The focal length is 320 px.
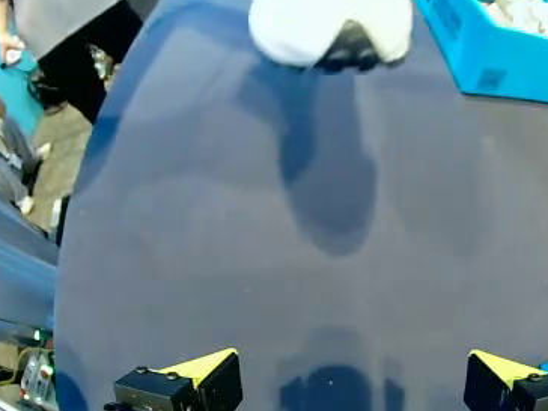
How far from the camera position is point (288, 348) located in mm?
304

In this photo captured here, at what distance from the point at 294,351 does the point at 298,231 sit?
0.133 m

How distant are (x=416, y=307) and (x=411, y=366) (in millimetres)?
64

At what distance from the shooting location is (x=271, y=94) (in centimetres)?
46.4

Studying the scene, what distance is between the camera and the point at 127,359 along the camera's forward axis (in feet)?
1.080

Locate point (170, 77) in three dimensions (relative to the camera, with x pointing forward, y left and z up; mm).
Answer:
(535, 201, 234)

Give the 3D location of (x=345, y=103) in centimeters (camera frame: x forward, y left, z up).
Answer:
(43.2, -9.6, 14.8)

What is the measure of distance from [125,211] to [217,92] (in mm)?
228

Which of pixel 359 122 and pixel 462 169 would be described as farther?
pixel 359 122

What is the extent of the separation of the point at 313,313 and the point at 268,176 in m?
0.175

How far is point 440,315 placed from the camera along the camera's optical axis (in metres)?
0.286

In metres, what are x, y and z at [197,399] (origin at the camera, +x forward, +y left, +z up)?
(0.078, 0.025, -0.054)

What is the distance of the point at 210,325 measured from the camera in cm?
33.0

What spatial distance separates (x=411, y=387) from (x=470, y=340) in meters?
0.083

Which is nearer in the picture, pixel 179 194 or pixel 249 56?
pixel 179 194

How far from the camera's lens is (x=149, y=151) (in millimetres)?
459

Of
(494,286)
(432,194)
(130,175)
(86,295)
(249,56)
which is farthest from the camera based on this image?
(249,56)

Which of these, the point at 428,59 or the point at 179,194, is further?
the point at 428,59

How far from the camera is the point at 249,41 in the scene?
54.2 centimetres

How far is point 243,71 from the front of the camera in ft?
1.645

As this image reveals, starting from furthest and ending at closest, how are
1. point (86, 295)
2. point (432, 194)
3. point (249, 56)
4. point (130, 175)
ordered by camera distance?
1. point (249, 56)
2. point (130, 175)
3. point (86, 295)
4. point (432, 194)

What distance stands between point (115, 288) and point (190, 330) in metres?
0.127

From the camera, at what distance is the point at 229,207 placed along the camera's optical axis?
38.9 cm
